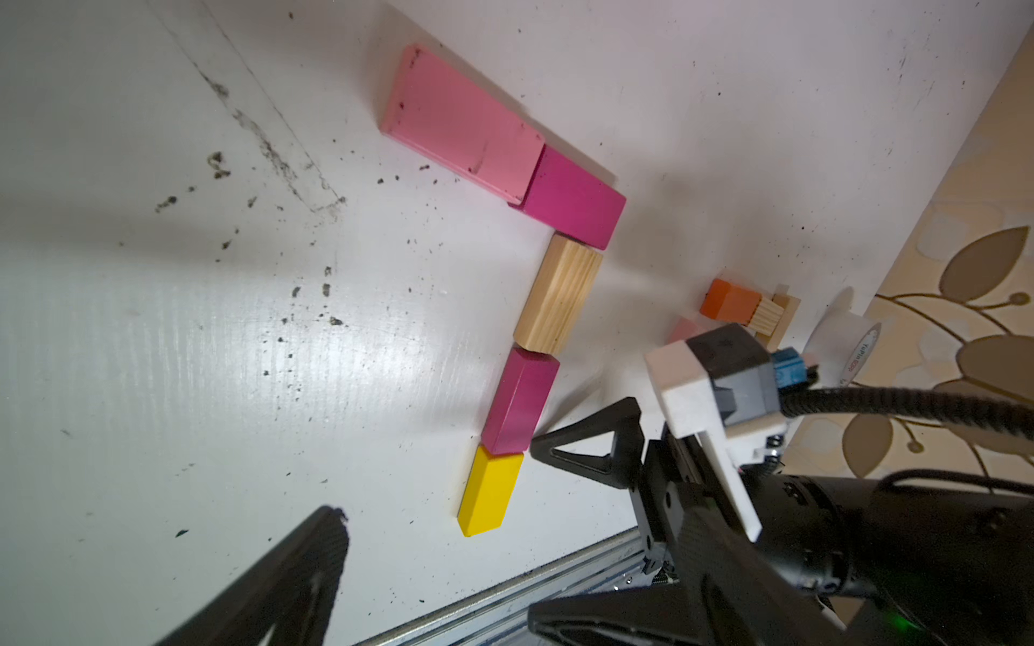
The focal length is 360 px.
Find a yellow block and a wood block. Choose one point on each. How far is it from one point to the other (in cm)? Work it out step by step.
Yellow block: at (489, 492), depth ≈ 22.9 cm
Wood block: at (557, 293), depth ≈ 19.4 cm
Offset in the image plane ≈ 12.2 cm
Depth offset = 22.9 - 19.4 = 3.5 cm
Distance = √(offset in the image plane² + depth offset²) = √(12.2² + 3.5²) = 12.7 cm
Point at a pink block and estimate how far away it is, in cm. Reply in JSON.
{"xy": [461, 120], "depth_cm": 13.3}
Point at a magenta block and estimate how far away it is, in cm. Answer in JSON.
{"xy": [571, 199], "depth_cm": 17.3}
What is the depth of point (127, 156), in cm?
10.4
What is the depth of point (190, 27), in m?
0.101
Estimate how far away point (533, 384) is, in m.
0.211
